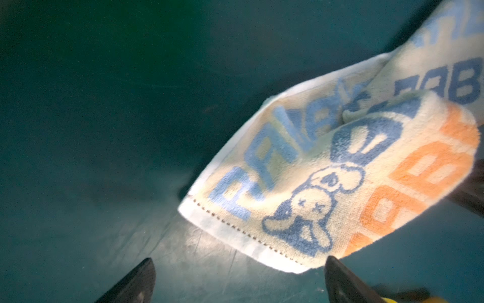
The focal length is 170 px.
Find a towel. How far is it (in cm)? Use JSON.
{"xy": [352, 150], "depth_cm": 13.4}
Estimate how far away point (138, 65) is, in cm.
11.0
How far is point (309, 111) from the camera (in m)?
0.149
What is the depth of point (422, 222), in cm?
23.0
